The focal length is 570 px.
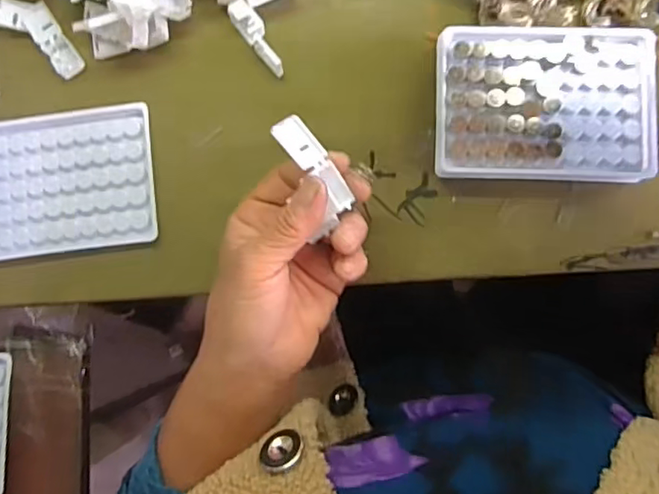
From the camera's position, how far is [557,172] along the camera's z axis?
356 mm

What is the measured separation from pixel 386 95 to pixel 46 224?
244 mm

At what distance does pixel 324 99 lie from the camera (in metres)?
0.382

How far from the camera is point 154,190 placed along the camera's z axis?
1.247 feet

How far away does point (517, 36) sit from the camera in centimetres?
35.2

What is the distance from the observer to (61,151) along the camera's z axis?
15.23 inches

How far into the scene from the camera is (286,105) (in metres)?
0.382

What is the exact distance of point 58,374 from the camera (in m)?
0.430

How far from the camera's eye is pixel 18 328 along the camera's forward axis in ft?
1.387

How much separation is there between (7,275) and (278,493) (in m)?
0.240

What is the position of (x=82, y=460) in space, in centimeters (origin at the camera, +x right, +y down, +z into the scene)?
(-17.9, 15.4, 42.7)

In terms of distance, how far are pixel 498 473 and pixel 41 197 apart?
0.329 metres

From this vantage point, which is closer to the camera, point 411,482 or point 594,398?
point 411,482

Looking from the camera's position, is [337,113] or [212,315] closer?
[212,315]

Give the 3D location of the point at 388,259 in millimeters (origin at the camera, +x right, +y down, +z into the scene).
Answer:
(38, 7, 369)

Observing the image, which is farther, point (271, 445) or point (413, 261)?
point (413, 261)

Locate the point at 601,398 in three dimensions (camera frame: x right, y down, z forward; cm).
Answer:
(20.2, 11.1, 43.5)

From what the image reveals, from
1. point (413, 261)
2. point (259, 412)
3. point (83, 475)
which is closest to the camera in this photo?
point (259, 412)

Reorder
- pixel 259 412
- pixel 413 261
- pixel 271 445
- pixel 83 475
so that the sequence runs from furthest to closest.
pixel 83 475, pixel 413 261, pixel 259 412, pixel 271 445

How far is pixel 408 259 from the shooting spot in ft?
1.214

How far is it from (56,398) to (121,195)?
6.44 inches

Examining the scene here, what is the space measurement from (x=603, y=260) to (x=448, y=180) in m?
0.109

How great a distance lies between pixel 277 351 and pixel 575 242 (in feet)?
0.665
